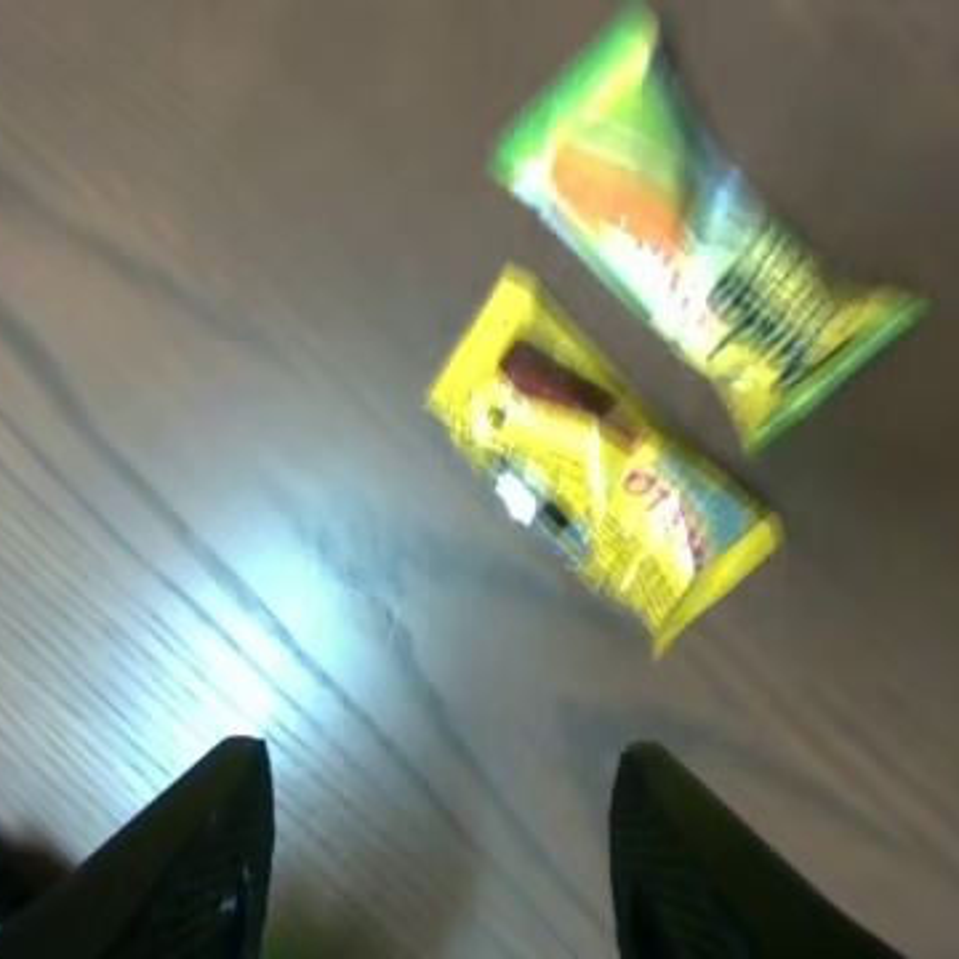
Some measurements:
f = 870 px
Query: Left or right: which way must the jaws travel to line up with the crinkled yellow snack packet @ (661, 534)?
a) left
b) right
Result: b
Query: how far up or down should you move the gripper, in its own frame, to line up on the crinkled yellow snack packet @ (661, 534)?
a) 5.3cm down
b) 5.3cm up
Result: a
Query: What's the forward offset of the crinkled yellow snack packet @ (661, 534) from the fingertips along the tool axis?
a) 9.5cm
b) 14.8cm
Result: b
